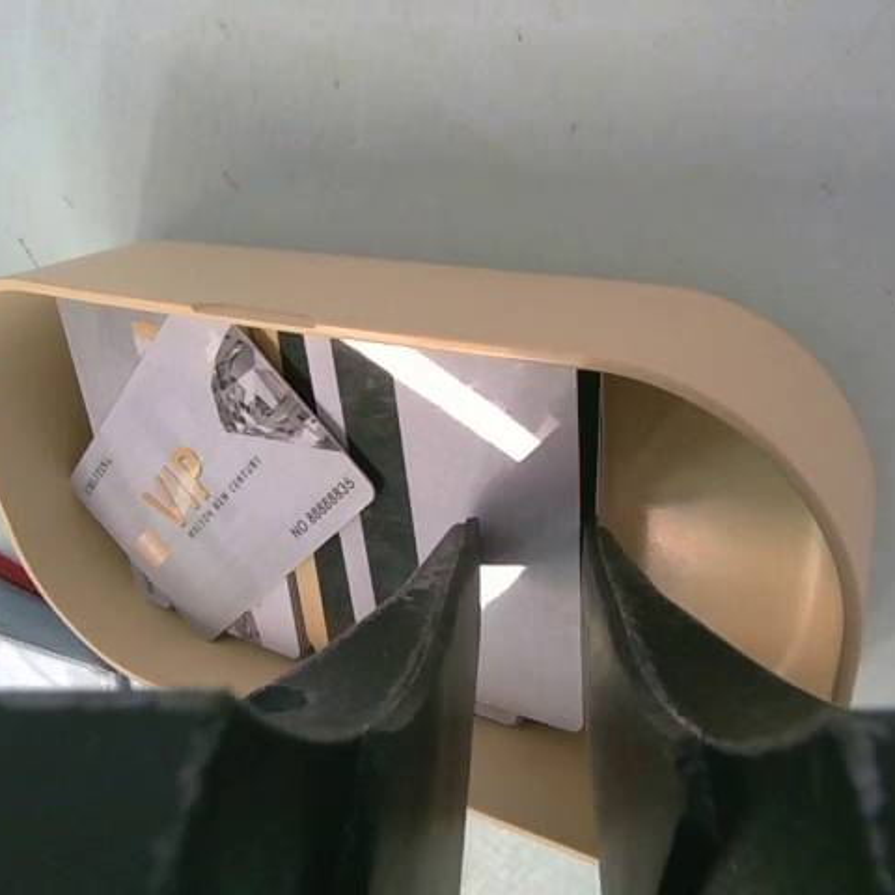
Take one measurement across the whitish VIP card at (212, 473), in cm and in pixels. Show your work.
Actual size ≈ 5.3 cm
Edge pixels: (130, 380), (294, 567)
Size in pixels = √((294 − 130)² + (567 − 380)²) = 249 px
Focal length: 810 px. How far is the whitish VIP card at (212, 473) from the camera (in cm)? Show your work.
Distance from the camera = focal length × actual size ÷ size in pixels = 810 × 5.3 ÷ 249 = 17.2 cm
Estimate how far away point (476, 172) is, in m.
0.15
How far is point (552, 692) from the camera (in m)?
0.16
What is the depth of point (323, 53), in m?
0.15
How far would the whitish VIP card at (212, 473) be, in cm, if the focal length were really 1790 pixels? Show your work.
Distance from the camera = focal length × actual size ÷ size in pixels = 1790 × 5.3 ÷ 249 = 38.1 cm
